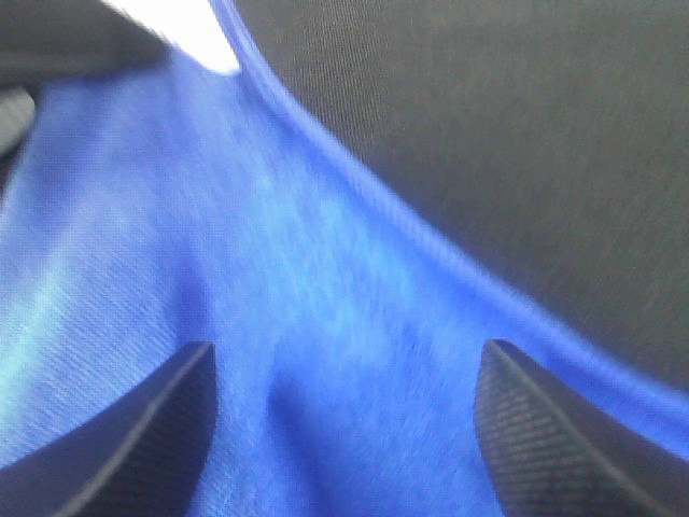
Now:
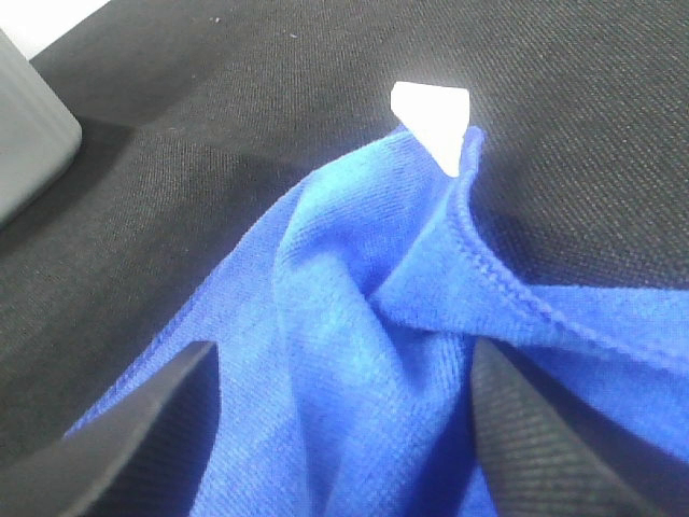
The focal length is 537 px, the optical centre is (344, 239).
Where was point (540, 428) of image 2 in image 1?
on the gripper
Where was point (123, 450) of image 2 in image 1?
on the gripper
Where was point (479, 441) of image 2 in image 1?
on the gripper
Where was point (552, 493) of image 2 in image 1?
on the gripper
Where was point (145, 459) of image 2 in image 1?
on the gripper
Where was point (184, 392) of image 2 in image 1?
on the gripper
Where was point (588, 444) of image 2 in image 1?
on the gripper
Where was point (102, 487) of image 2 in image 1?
on the gripper
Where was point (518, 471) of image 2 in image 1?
on the gripper
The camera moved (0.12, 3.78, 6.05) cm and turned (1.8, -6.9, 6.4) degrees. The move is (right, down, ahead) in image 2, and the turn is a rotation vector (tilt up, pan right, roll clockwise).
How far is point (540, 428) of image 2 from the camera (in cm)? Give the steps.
Match in image 1: it moves with the camera, so can't triangulate
Depth ~ 8.7 cm
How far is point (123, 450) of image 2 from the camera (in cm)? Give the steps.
Match in image 1: it moves with the camera, so can't triangulate
Depth ~ 7.5 cm
